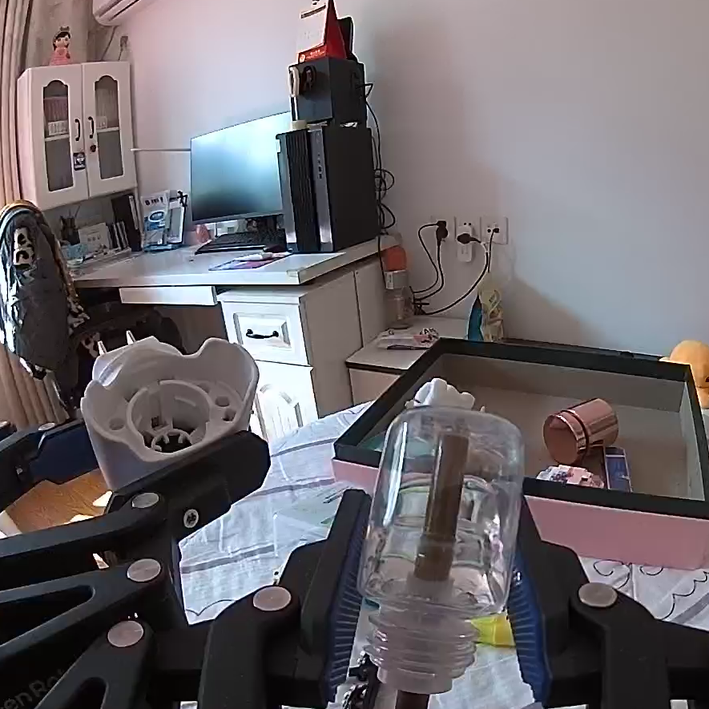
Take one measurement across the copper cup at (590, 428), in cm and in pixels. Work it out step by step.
Actual span: about 6.7 cm
Opposite edges: (545, 445), (617, 419)
Apparent span = sqrt((617 - 545)^2 + (445 - 419)^2) = 77 px
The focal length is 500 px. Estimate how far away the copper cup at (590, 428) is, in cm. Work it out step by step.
Depth = focal length * actual span / apparent span = 500 * 6.7 / 77 = 43.5 cm
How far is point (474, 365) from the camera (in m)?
0.552
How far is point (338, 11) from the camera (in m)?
1.343
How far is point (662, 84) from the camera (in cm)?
109.6
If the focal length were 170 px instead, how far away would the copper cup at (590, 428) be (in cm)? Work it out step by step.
Depth = focal length * actual span / apparent span = 170 * 6.7 / 77 = 14.8 cm
